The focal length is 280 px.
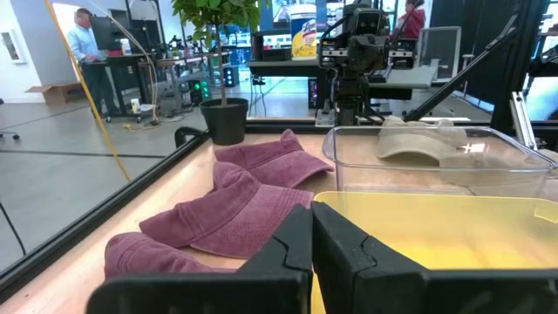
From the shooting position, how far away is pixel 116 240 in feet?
0.93

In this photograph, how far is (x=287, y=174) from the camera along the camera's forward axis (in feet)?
1.51

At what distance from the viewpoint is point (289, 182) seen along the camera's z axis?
0.45 metres

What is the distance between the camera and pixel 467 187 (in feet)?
1.27

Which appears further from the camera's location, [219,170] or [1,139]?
[1,139]

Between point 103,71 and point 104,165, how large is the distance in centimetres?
221.0

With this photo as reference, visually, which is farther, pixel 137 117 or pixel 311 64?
pixel 137 117

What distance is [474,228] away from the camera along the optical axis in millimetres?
332

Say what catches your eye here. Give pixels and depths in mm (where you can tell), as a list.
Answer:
- clear bin (436, 166)
- yellow bin (453, 228): 334 mm

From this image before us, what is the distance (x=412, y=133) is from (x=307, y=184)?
0.859 feet

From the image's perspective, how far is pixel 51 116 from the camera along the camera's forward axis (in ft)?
16.11

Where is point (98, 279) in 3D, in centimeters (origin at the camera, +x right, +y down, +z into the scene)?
(-20.8, 13.7, 31.9)

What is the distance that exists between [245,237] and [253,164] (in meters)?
0.20

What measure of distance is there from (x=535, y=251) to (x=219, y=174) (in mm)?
422

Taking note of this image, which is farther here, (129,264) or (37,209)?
(37,209)

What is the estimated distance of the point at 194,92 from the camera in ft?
17.00

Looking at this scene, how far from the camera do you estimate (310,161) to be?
0.48 meters

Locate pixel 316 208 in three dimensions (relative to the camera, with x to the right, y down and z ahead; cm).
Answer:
(1.2, 1.7, 9.8)
